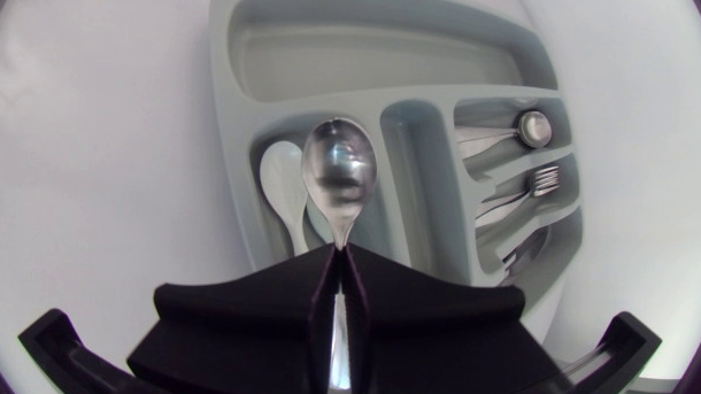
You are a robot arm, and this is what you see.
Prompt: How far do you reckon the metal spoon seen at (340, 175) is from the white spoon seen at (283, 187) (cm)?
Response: 4.5

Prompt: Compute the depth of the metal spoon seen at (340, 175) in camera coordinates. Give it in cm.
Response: 9.3

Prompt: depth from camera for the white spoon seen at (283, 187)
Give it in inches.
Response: 5.0

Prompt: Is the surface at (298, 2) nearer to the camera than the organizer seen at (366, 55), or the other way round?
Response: surface at (298, 2)

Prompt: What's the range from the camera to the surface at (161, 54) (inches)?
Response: 4.5

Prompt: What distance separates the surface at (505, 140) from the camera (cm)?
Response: 23.6

